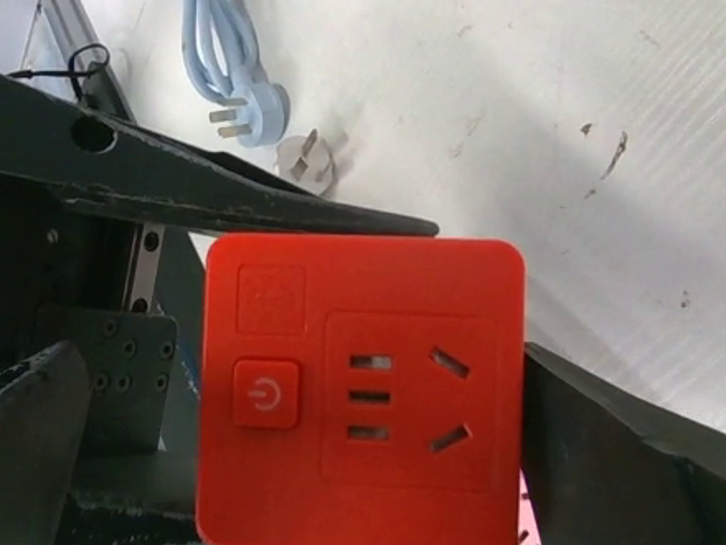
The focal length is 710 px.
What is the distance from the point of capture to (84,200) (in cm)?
15.0

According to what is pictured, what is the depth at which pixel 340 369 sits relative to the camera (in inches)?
4.94

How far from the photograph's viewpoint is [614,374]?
0.257 metres

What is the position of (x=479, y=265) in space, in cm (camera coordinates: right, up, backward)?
(2.0, 0.1, -12.6)

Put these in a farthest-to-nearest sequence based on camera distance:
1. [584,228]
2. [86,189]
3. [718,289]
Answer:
[584,228], [718,289], [86,189]

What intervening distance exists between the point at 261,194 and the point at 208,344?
4.1 centimetres

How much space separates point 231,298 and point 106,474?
0.256 ft

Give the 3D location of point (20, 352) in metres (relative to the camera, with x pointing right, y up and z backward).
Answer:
(-0.080, -0.019, -0.160)

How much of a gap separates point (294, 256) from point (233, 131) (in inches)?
11.20

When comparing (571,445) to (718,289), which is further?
(718,289)

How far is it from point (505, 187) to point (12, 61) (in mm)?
740

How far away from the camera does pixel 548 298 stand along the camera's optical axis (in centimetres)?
27.7

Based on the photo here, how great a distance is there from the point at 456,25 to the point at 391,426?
9.22 inches

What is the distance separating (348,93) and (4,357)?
0.245 metres

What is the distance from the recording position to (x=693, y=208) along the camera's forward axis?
23.9 centimetres

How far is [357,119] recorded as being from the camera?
35.9 centimetres

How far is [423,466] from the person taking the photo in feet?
0.409

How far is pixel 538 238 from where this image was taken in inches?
11.06

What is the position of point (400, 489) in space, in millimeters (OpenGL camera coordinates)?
(6, -38, -125)

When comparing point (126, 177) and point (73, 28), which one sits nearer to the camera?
point (126, 177)

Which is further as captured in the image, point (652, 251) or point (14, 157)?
point (652, 251)

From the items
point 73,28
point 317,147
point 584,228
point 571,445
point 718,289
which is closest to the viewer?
point 571,445

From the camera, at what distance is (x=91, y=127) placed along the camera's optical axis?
0.475 ft
